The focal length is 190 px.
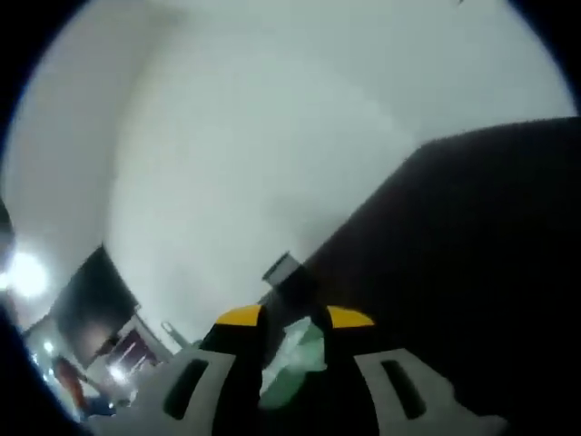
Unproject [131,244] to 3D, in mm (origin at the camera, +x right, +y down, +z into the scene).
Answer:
(-1313, 216, 1172)

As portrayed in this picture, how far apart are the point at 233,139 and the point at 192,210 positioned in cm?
41.2

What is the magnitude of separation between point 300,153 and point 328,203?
0.20m

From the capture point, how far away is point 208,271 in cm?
95.3

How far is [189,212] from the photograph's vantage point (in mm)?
870

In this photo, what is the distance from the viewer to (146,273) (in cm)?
121.8

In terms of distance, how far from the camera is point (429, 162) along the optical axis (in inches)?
12.18

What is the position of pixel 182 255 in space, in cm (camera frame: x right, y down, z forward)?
(-63.5, 21.8, 98.5)

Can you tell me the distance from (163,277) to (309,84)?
1.46 meters

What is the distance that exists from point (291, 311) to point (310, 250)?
399 mm

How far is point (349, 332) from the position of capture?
0.07m

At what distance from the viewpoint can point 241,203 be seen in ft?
2.53

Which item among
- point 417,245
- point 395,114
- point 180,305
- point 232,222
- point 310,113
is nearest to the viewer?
point 417,245

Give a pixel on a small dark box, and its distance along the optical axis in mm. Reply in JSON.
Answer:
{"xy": [283, 271], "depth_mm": 392}

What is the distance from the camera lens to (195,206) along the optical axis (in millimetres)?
847

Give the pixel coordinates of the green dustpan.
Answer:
[290,357]

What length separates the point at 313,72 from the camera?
535 mm

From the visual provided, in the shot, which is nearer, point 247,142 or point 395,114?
point 395,114

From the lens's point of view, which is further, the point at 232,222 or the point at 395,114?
the point at 232,222
